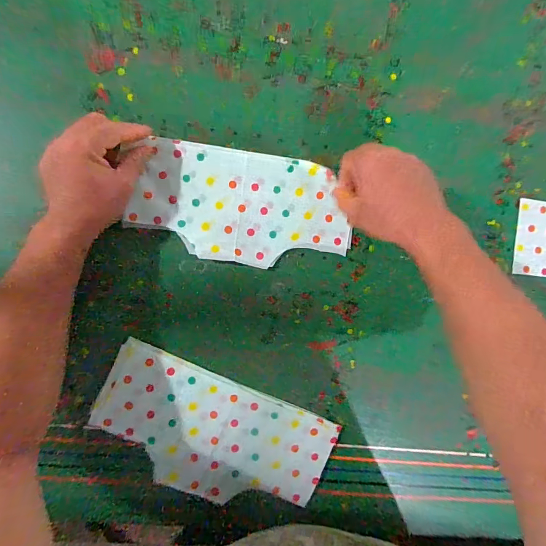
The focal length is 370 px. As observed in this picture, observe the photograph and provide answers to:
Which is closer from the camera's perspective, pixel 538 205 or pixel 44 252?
pixel 44 252

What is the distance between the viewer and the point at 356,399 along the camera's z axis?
0.500m

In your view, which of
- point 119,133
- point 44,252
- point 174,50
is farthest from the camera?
point 174,50

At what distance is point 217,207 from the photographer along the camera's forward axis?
18.29 inches

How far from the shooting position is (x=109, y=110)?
0.451m

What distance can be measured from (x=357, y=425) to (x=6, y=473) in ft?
1.273

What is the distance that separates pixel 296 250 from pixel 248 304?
0.302ft

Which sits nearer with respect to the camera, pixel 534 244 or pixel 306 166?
pixel 306 166

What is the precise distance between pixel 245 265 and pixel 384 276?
0.187 metres

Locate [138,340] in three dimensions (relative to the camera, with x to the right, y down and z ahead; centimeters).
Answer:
(-16.3, 8.2, 45.2)

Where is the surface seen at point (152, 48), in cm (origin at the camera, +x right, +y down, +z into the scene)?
(-14.9, -27.6, 45.9)

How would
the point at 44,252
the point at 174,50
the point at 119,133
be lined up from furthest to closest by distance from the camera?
the point at 174,50
the point at 119,133
the point at 44,252

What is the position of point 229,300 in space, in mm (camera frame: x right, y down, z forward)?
(-55, 34, 463)

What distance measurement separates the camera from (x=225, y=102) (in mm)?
480

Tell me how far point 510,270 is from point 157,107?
20.27 inches

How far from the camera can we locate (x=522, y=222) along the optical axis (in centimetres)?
52.2

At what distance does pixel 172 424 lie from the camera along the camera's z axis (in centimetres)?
46.0

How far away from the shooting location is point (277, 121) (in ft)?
1.604

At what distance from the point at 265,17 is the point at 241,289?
345 mm

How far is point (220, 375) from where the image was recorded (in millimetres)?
461

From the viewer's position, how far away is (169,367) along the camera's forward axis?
0.457 meters

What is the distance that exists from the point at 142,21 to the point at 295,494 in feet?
2.027

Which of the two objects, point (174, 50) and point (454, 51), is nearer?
point (174, 50)
